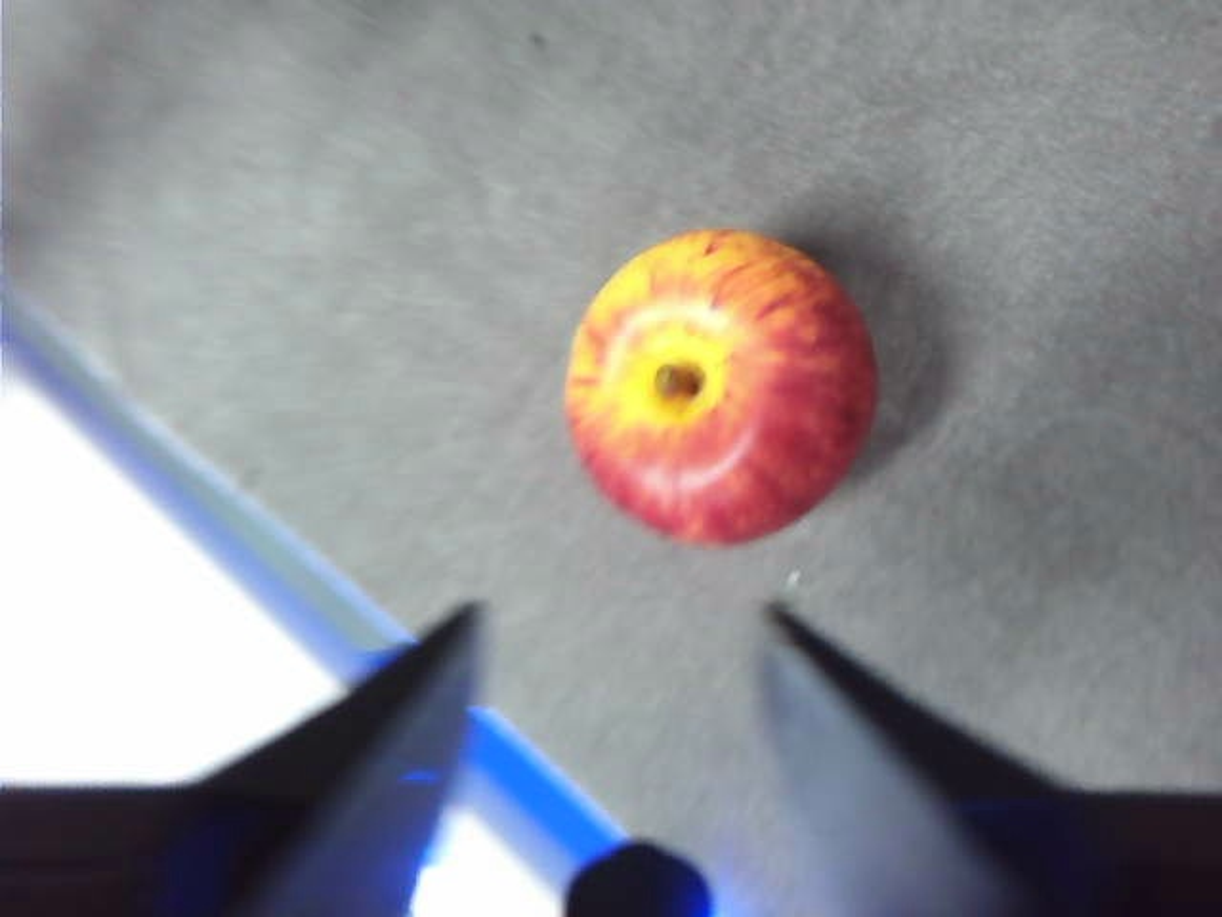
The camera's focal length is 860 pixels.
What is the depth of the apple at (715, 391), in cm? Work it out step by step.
True size ≈ 7.0 cm
Opposite edges: (642, 518), (797, 253)
Apparent size = √((797 − 642)² + (518 − 253)²) = 307 px
Depth = focal length × true size / apparent size = 860 × 7.0 / 307 = 19.6 cm
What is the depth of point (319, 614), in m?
0.301
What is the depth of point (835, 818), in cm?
9.9
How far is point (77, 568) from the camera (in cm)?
33.8
